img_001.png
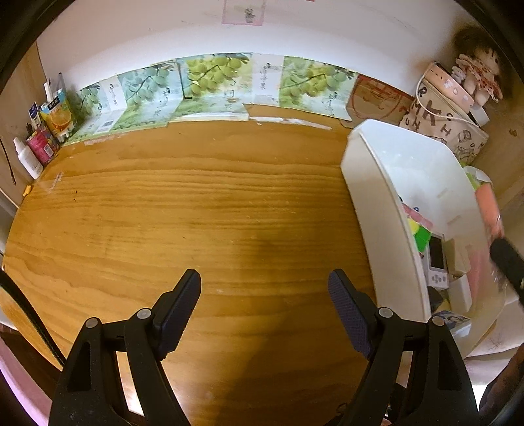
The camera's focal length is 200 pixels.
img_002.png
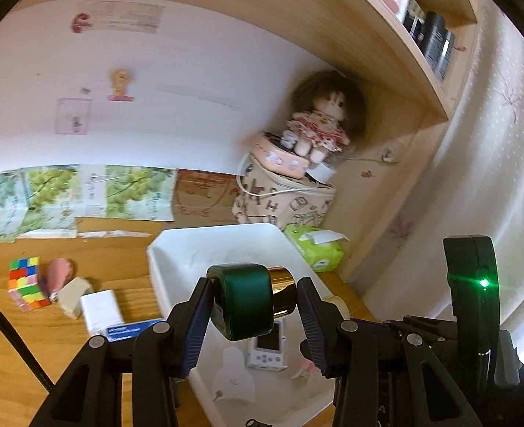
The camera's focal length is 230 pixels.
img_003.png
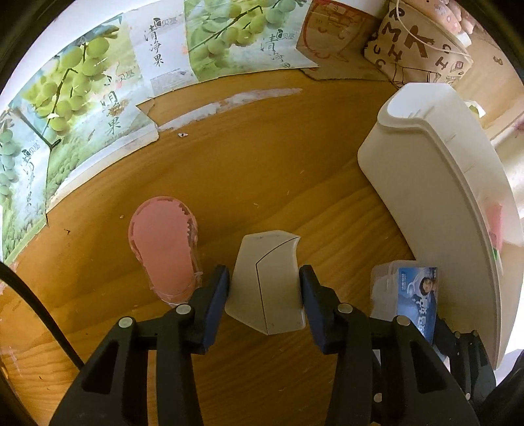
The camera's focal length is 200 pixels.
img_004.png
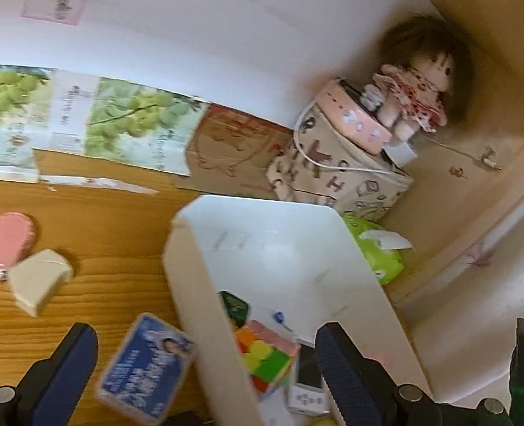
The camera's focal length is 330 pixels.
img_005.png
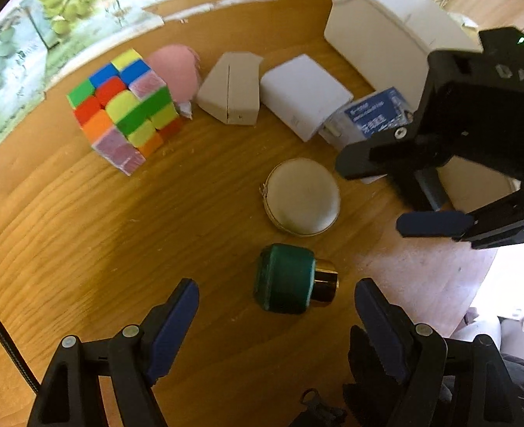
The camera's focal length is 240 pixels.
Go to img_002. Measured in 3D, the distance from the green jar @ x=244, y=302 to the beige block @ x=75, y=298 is 11in.
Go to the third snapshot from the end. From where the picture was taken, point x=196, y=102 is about 6in away.
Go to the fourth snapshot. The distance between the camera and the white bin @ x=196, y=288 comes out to 11in.
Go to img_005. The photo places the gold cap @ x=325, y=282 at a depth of 5in.
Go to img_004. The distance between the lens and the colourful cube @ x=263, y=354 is 10in.
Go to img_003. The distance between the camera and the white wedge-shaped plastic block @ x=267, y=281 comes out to 4in.
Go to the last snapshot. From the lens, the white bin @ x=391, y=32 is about 5in away.
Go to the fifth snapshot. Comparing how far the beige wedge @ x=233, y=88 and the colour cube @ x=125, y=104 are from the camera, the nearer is the colour cube.
